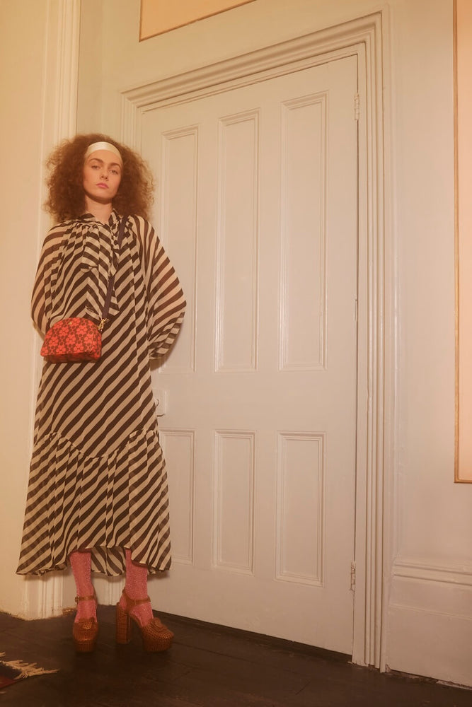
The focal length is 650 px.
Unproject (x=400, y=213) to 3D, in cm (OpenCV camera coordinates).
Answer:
(54, -46, 215)

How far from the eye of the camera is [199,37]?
2627 millimetres

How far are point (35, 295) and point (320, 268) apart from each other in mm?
1061

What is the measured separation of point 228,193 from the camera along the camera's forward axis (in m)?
2.58

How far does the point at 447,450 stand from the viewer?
6.66 feet

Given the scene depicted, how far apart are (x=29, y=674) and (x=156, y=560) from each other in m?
0.51

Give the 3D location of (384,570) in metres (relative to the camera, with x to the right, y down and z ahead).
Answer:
(0.47, 0.69, 2.06)

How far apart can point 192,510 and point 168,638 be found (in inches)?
19.7

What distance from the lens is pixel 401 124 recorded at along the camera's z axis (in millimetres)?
2178

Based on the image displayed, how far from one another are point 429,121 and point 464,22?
320 millimetres

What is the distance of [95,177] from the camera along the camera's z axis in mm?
2422

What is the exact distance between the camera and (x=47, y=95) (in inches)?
107

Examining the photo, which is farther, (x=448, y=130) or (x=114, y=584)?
(x=114, y=584)

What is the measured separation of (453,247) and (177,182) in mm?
1205

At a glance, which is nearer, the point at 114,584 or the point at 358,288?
the point at 358,288

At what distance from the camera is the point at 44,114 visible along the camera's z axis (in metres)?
2.70

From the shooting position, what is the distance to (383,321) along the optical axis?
213 centimetres

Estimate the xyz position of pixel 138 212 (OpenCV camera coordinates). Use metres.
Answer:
(-0.39, -0.56, 2.57)

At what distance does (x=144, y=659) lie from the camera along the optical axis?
2082 mm

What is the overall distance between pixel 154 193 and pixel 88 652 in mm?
1773
